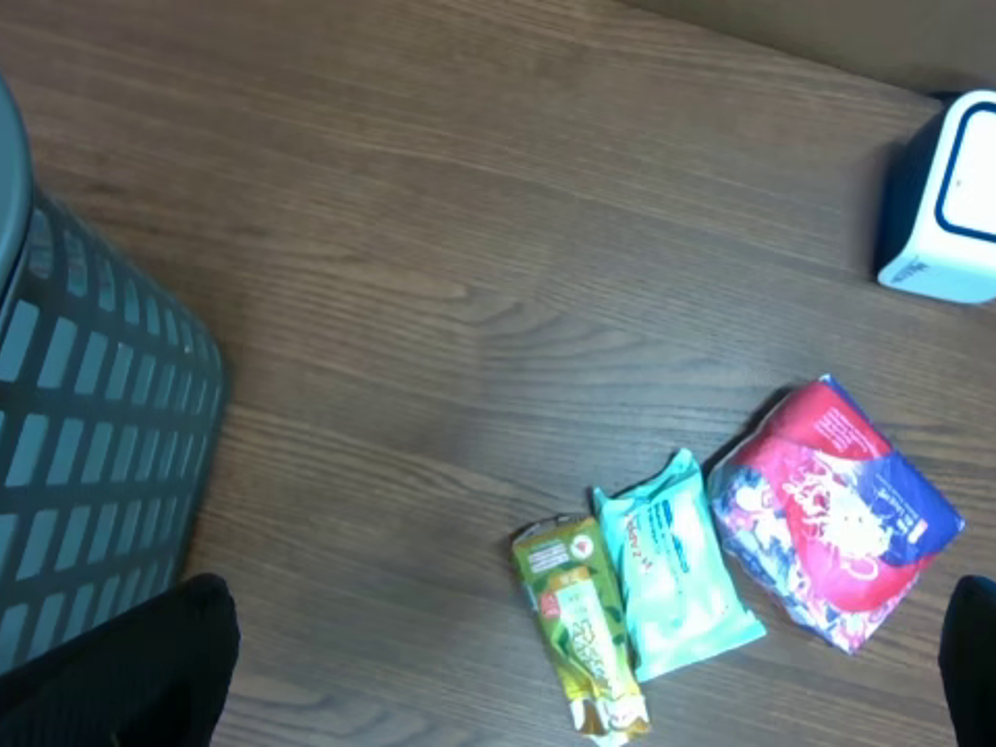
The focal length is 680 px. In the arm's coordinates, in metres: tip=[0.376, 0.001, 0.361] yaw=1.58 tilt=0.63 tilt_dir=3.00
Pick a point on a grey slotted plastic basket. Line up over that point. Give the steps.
Grey slotted plastic basket: pixel (69, 386)
Spot straight below the gripper: (516, 517)
Gap right in the picture ~ -0.175 m
Gap up in the picture ~ 0.054 m
Picture right, in the arm's axes = (cos(yaw), sin(yaw)) = (cos(1.58), sin(1.58)) = (-0.009, 1.000)
Picture up, in the arm's axes = (-sin(yaw), cos(yaw)) = (-1.000, -0.009)
Move = gap right * picture right + gap up * picture up = -0.175 * (-0.009, 1.000) + 0.054 * (-1.000, -0.009) = (-0.052, -0.175) m
New position = tip + move = (0.376, 0.001) + (-0.052, -0.175) = (0.324, -0.174) m
Distance to move = sqrt((-0.052)**2 + (-0.175)**2) = 0.183 m
Lined up before moving (within 0.02 m)? 0.183 >= 0.02, so no
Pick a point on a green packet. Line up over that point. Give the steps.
Green packet: pixel (563, 561)
Spot straight below the gripper: (516, 517)
Gap right in the picture ~ 0.029 m
Gap up in the picture ~ -0.025 m
Picture right, in the arm's axes = (cos(yaw), sin(yaw)) = (cos(1.58), sin(1.58)) = (-0.009, 1.000)
Picture up, in the arm's axes = (-sin(yaw), cos(yaw)) = (-1.000, -0.009)
Move = gap right * picture right + gap up * picture up = 0.029 * (-0.009, 1.000) + (-0.025) * (-1.000, -0.009) = (0.025, 0.029) m
New position = tip + move = (0.376, 0.001) + (0.025, 0.029) = (0.401, 0.030) m
Distance to move = sqrt(0.025**2 + 0.029**2) = 0.038 m
Lined up before moving (within 0.02 m)? 0.038 >= 0.02, so no
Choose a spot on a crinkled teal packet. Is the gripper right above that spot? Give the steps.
Crinkled teal packet: pixel (692, 621)
Spot straight below the gripper: (516, 517)
Gap right in the picture ~ 0.113 m
Gap up in the picture ~ -0.064 m
Picture right, in the arm's axes = (cos(yaw), sin(yaw)) = (cos(1.58), sin(1.58)) = (-0.009, 1.000)
Picture up, in the arm's axes = (-sin(yaw), cos(yaw)) = (-1.000, -0.009)
Move = gap right * picture right + gap up * picture up = 0.113 * (-0.009, 1.000) + (-0.064) * (-1.000, -0.009) = (0.063, 0.114) m
New position = tip + move = (0.376, 0.001) + (0.063, 0.114) = (0.439, 0.115) m
Distance to move = sqrt(0.063**2 + 0.114**2) = 0.130 m
Lined up (within 0.02 m)? 0.130 >= 0.02, so no
